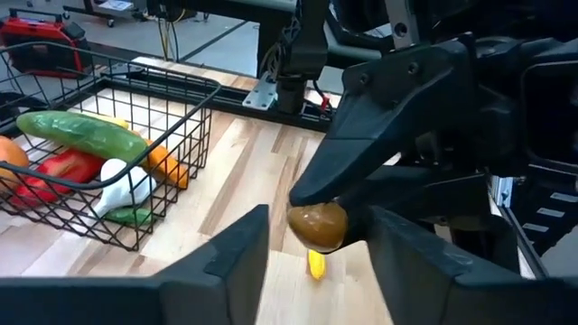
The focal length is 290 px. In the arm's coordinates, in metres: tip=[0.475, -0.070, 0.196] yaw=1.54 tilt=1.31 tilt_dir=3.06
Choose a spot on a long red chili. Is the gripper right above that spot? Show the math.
Long red chili: at (73, 166)
Spot straight below the gripper: (318, 216)
Gap right in the picture: about -0.251 m
Gap up in the picture: about 0.207 m
Picture right, in the arm's axes = (cos(yaw), sin(yaw)) = (cos(1.54), sin(1.54)) = (0.031, 1.000)
Picture up, in the arm's axes = (-sin(yaw), cos(yaw)) = (-1.000, 0.031)
Move = gap right * picture right + gap up * picture up = -0.251 * (0.031, 1.000) + 0.207 * (-1.000, 0.031) = (-0.215, -0.245) m
Goal = tip + move = (0.475, -0.070) + (-0.215, -0.245) = (0.260, -0.315) m
Distance to move = sqrt((-0.215)^2 + (-0.245)^2) = 0.326 m
Lined up (within 0.02 m)? 0.326 >= 0.02, so no
